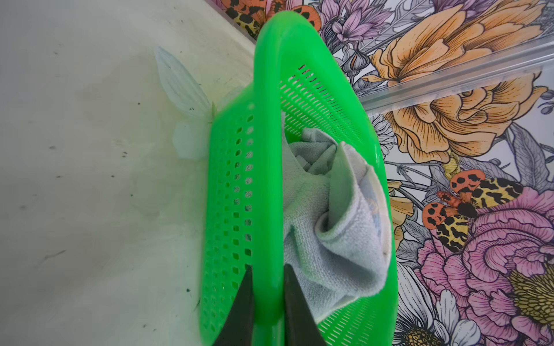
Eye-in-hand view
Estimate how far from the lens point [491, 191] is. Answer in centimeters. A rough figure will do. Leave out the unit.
36

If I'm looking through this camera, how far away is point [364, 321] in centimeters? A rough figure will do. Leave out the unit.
24

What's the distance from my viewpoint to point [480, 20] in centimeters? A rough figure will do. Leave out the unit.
28

